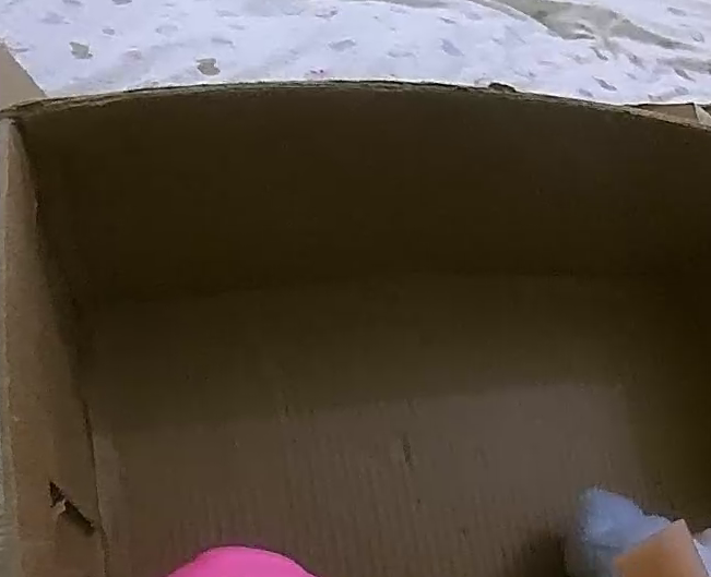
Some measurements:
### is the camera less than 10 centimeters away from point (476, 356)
No

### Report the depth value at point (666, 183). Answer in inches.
8.9 inches

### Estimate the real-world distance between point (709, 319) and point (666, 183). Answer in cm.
9.9 centimeters

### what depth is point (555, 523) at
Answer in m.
0.231 meters

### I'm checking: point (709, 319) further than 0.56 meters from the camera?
No

